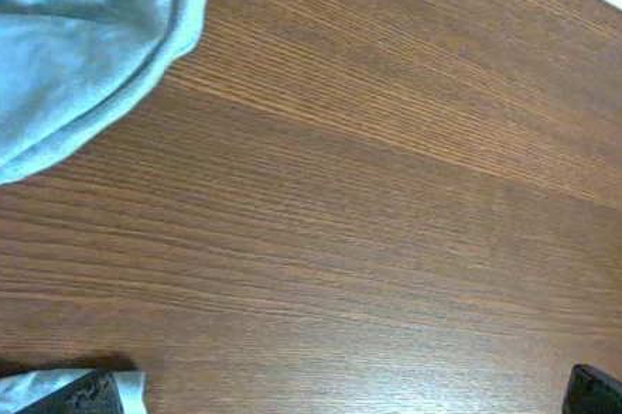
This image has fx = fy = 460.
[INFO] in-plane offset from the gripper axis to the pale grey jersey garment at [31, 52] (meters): 0.120 to the left; 0.056 up
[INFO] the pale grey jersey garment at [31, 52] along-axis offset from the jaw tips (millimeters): 114
